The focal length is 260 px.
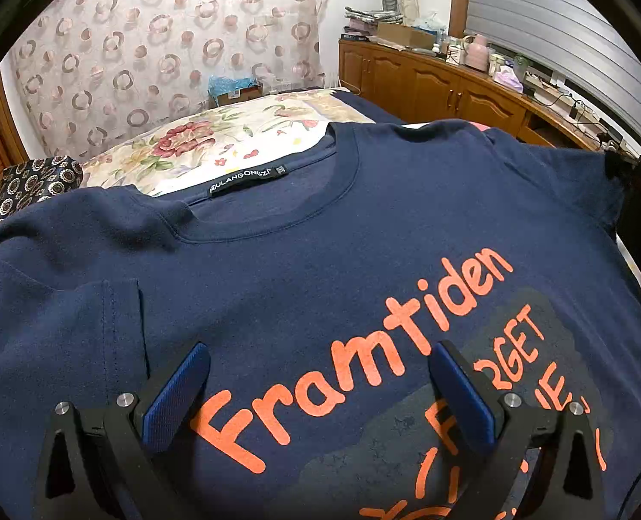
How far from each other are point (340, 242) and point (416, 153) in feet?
0.446

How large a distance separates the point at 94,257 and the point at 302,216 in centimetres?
12.9

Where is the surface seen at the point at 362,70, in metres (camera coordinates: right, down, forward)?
(0.288, -1.295, 1.455)

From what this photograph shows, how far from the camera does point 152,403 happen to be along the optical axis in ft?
0.200

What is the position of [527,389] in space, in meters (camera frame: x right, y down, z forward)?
(0.109, 0.066, 0.095)

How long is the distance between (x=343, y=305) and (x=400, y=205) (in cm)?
8.6

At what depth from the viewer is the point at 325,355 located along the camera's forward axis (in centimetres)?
11.1

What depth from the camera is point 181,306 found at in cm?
11.7

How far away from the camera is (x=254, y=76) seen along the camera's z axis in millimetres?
1439

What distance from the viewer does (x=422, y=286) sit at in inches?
5.30

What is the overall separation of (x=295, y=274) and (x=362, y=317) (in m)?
0.041

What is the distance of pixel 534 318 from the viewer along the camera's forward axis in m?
0.121

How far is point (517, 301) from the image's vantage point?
129 millimetres

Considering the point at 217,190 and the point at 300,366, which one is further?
the point at 217,190

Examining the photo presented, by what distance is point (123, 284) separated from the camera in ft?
0.363

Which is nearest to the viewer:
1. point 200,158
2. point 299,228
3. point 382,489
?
point 382,489

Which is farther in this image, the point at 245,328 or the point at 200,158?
the point at 200,158

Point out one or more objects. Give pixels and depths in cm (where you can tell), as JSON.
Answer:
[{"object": "floral bedspread", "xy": [240, 133], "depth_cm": 80.7}, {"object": "navy T-shirt", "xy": [325, 258], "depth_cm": 14.4}, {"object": "curtained wall", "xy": [167, 52]}]
